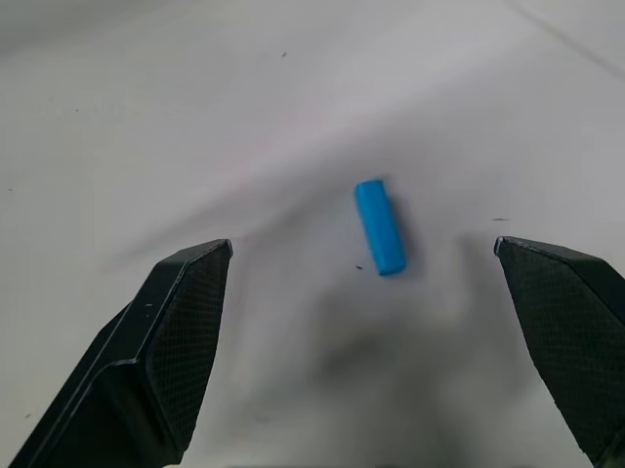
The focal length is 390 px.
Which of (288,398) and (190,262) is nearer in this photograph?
(190,262)

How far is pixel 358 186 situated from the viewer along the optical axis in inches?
5.72

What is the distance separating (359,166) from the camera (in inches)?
6.15

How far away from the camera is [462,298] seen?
12.7cm

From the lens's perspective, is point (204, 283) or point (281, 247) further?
point (281, 247)

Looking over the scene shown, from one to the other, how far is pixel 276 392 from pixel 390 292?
4.9 centimetres

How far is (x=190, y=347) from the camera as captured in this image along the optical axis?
0.242ft

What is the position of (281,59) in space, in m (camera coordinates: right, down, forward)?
(-0.012, -0.085, 0.186)

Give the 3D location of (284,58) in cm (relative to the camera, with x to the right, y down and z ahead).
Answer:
(-1.1, -8.5, 18.7)

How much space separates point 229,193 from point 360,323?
0.228 ft

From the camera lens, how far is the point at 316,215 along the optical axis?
14.5 centimetres

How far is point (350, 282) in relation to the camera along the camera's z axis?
13.1 centimetres

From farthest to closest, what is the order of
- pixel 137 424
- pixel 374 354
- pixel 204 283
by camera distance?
pixel 374 354, pixel 204 283, pixel 137 424

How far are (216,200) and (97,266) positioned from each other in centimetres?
4.7

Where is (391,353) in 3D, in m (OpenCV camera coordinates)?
(0.026, 0.037, 0.119)

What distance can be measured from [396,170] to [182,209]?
8.5 centimetres

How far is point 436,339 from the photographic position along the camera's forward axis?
120 millimetres

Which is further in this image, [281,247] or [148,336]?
[281,247]

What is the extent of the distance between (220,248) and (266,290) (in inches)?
1.40

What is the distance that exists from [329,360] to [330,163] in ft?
0.256

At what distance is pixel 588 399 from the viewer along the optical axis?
68mm

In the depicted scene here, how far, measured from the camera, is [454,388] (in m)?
0.111

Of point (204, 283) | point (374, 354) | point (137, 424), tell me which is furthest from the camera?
point (374, 354)
